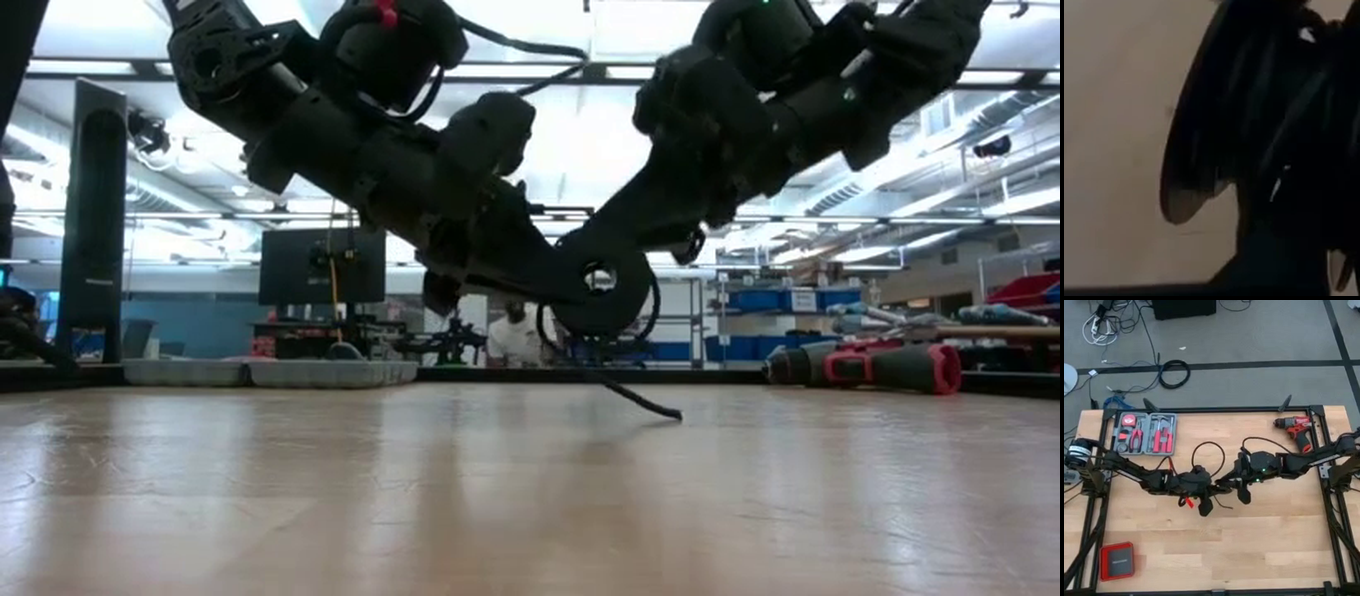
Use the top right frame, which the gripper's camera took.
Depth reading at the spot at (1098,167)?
7.1 in
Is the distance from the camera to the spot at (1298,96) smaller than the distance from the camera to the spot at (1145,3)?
yes
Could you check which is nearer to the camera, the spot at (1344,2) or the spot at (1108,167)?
the spot at (1108,167)
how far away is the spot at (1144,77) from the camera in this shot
8.1 in
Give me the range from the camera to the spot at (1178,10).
9.0 in
